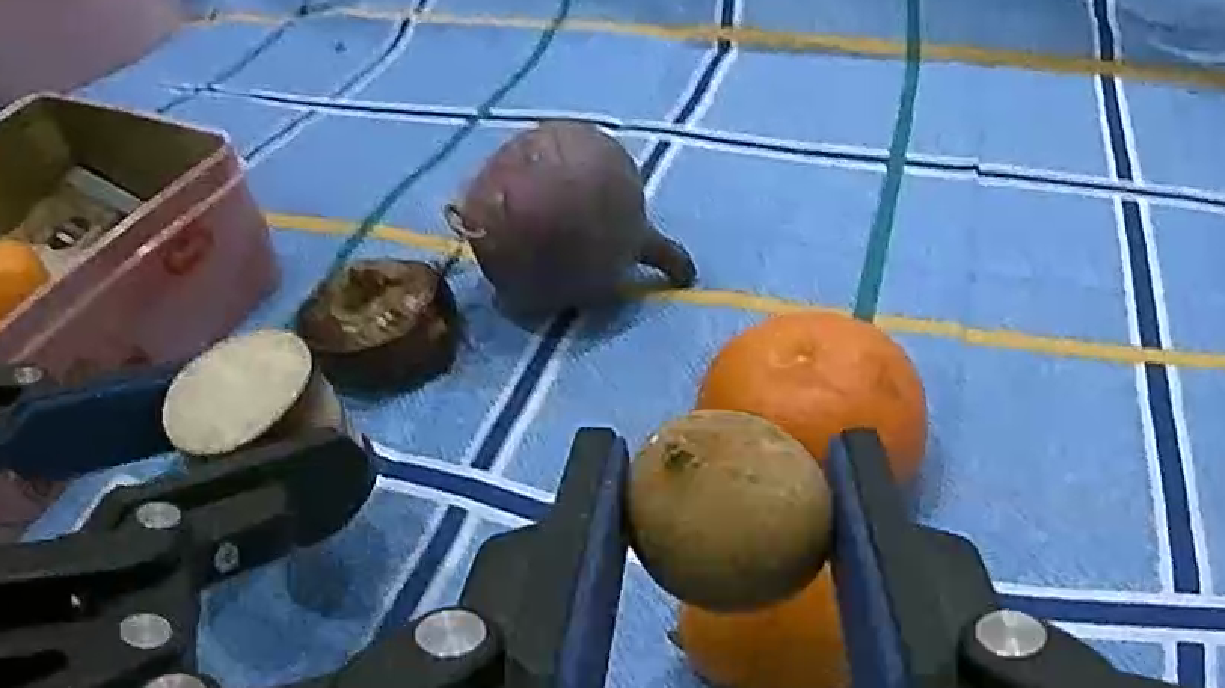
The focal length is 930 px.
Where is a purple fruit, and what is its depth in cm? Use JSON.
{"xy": [552, 216], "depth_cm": 22.3}
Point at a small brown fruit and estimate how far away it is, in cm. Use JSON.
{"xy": [727, 501], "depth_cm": 10.4}
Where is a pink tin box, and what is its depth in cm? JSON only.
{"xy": [166, 270], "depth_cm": 22.0}
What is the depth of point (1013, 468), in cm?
18.9
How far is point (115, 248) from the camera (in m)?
0.204
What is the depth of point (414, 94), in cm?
36.4
